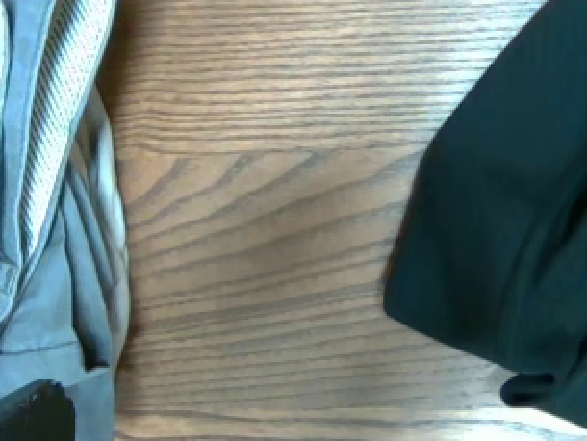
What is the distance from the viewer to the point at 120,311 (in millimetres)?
295

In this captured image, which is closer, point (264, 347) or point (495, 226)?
point (495, 226)

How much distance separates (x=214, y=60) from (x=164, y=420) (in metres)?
0.173

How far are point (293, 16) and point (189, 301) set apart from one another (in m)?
0.142

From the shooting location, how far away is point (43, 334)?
256 millimetres

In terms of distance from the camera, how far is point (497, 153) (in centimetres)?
26.6

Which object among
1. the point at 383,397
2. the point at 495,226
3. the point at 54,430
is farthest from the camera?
the point at 383,397

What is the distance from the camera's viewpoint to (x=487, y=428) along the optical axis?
28.0 centimetres

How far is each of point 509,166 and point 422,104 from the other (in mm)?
48

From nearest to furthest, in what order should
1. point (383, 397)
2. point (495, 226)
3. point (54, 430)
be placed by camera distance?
1. point (54, 430)
2. point (495, 226)
3. point (383, 397)

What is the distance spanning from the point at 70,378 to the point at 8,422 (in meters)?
0.181

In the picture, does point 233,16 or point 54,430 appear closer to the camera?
point 54,430

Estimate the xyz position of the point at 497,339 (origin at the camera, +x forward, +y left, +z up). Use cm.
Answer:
(26.5, -8.9, -5.2)

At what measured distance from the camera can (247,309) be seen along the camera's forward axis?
300mm

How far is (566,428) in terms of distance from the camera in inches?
10.73

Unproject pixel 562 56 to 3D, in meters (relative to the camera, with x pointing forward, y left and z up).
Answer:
(0.255, -0.116, 0.071)

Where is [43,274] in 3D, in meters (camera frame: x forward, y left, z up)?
(0.256, 0.095, -0.020)

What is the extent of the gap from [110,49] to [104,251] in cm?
9.9

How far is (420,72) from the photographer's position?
27.6cm

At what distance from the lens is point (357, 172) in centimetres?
28.5

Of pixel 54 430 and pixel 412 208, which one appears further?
pixel 412 208

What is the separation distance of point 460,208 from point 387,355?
0.075 metres

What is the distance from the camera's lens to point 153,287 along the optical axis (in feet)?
1.013
